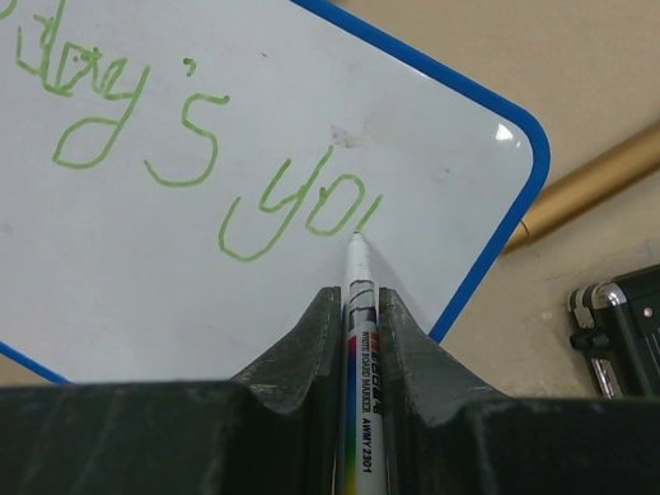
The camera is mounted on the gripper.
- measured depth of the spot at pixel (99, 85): 8 in.
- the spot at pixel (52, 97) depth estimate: 8 in.
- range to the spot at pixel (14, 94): 8 in.
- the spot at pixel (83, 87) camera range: 8 in.
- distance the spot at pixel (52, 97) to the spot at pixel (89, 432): 8 in.
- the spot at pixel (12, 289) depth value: 9 in.
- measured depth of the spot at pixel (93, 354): 9 in.
